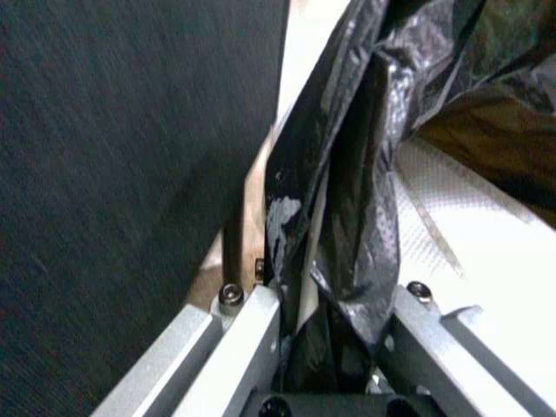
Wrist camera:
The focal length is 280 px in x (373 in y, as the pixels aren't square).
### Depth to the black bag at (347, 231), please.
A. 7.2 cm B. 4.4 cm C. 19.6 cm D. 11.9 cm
A

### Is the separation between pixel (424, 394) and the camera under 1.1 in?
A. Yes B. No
B

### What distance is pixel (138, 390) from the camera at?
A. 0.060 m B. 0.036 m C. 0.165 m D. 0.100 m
A

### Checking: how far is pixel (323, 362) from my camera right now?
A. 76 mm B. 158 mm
A

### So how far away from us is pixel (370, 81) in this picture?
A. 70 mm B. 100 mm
A

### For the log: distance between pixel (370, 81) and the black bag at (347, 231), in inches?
1.1 in.

